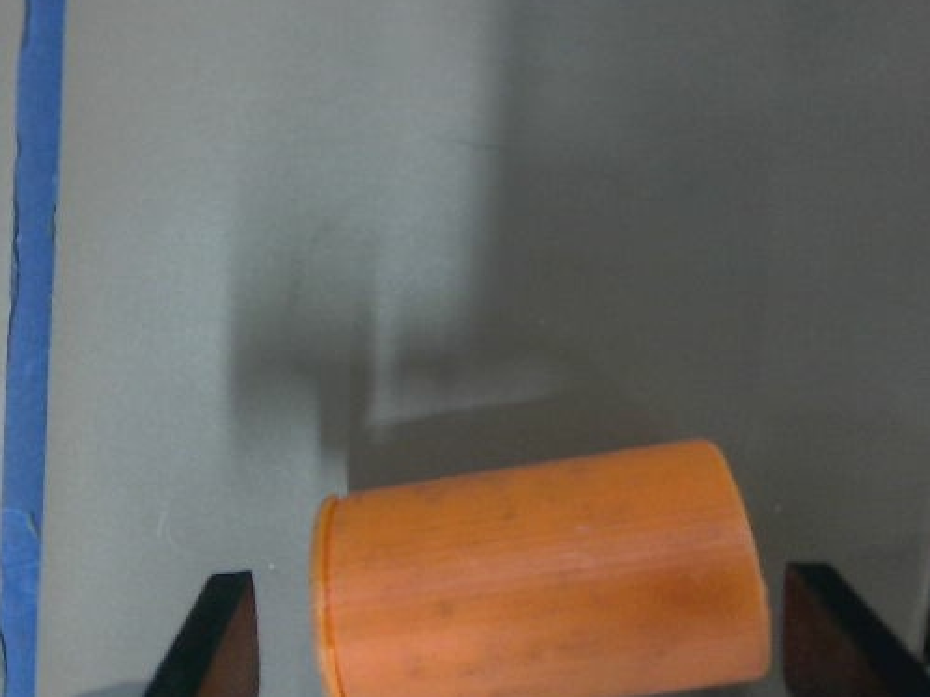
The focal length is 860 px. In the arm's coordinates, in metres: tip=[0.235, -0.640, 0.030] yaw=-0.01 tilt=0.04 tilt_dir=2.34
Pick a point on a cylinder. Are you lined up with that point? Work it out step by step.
Cylinder: at (539, 576)
Going straight down, the gripper lands at: (511, 589)
Offset right in the picture ≈ 0.005 m
Offset up in the picture ≈ 0.003 m
Picture right, in the arm's axes = (cos(yaw), sin(yaw)) = (cos(-0.01), sin(-0.01)) = (1.000, -0.010)
Picture up, in the arm's axes = (-sin(yaw), cos(yaw)) = (0.010, 1.000)
Move = offset right · picture right + offset up · picture up = 0.005 · (1.000, -0.010) + 0.003 · (0.010, 1.000) = (0.005, 0.003) m
New position = tip + move = (0.235, -0.640) + (0.005, 0.003) = (0.240, -0.637) m
Distance to move = √(0.005² + 0.003²) = 0.006 m
Lined up (within 0.02 m)? 0.006 < 0.02, so yes
